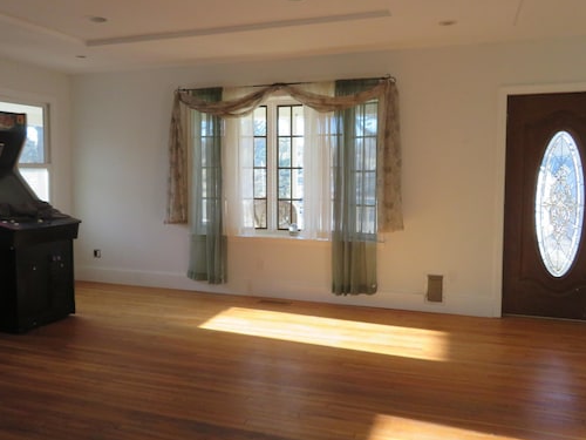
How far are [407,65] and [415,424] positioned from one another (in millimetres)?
3349

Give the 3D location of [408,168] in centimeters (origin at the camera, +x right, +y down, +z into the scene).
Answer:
(113, -51, 498)

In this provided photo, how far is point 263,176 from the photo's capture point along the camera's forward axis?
5.50 metres

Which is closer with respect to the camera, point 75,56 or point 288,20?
point 288,20

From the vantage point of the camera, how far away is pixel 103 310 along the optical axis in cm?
498

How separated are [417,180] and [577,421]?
102 inches

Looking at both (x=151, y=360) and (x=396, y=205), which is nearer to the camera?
(x=151, y=360)

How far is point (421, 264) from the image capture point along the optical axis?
503cm

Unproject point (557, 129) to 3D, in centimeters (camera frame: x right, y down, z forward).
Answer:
(237, -81, 463)

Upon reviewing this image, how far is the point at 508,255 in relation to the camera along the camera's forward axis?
15.9ft

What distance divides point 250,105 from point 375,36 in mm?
1475

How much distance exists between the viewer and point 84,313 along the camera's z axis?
4.84m

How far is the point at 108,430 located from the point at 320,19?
10.5ft

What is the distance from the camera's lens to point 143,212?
5.93 metres

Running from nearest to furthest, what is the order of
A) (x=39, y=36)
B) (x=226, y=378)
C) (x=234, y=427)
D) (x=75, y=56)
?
(x=234, y=427), (x=226, y=378), (x=39, y=36), (x=75, y=56)

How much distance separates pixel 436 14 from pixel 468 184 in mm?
1693

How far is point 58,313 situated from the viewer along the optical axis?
456cm

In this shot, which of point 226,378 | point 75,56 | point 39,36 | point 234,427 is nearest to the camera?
point 234,427

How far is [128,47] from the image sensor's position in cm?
472

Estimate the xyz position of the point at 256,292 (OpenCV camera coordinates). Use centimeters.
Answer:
(-41, 80, 557)

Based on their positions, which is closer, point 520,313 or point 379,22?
point 379,22

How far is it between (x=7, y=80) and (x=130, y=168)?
5.16 feet

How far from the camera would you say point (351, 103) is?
4.90m
